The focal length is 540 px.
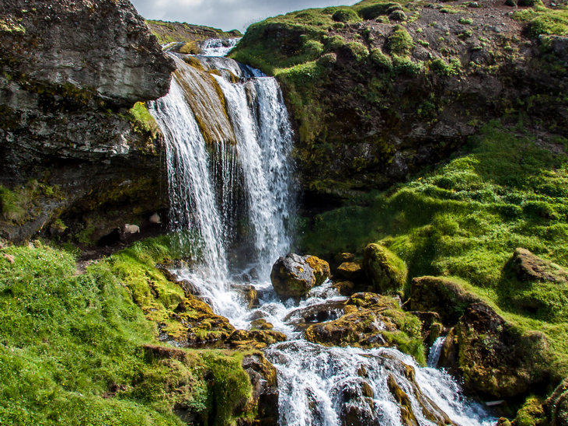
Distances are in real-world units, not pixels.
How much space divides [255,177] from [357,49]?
996cm

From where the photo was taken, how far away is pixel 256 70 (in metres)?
29.9

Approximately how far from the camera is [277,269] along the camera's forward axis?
2174 cm

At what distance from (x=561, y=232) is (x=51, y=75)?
20581 mm

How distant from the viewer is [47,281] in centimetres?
1459

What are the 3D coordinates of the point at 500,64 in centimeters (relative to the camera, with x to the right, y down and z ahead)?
(1279, -875, 3097)

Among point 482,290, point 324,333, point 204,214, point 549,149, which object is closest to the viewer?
point 324,333

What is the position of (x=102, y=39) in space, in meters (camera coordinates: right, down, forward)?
(-6.31, -6.11, 19.01)

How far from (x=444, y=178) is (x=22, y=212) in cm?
1858

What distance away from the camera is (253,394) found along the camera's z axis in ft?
43.2

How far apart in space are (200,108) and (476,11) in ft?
77.0

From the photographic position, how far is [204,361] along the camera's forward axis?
42.8ft

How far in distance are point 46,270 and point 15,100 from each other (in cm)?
666

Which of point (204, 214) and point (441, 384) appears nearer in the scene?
point (441, 384)

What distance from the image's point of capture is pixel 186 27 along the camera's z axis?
199 feet

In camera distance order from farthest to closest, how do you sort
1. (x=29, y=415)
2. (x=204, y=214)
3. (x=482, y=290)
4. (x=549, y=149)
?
(x=549, y=149)
(x=204, y=214)
(x=482, y=290)
(x=29, y=415)

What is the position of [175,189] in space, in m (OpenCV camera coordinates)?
(-4.42, -1.03, 22.56)

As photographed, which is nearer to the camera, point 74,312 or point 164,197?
point 74,312

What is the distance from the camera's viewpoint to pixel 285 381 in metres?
13.7

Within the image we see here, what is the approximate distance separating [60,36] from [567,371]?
18991mm

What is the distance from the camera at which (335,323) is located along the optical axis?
54.3ft

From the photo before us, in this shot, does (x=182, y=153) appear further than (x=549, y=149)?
No

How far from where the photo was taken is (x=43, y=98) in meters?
18.7
